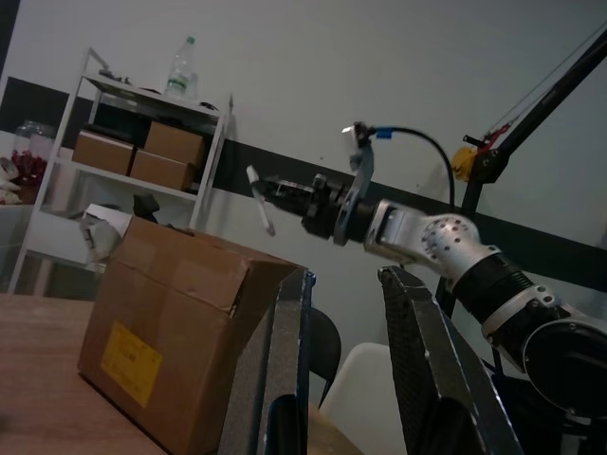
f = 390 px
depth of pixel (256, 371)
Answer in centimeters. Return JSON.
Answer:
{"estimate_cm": 7.0}
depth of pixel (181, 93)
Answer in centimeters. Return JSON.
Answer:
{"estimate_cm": 141.5}
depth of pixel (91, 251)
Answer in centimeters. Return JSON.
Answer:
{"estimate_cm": 51.1}
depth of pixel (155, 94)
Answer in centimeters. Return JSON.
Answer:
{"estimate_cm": 134.3}
